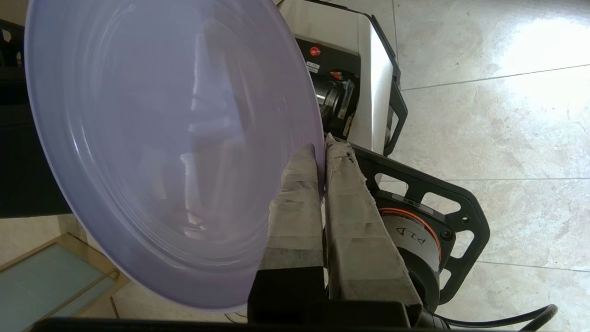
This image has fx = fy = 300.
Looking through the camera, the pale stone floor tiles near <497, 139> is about 927 millimeters away.
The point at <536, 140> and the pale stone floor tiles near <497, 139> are 100 millimeters apart.
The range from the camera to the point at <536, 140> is 884 millimeters.
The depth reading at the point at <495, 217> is 1011 millimeters.
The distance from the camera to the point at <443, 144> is 1002 millimeters.
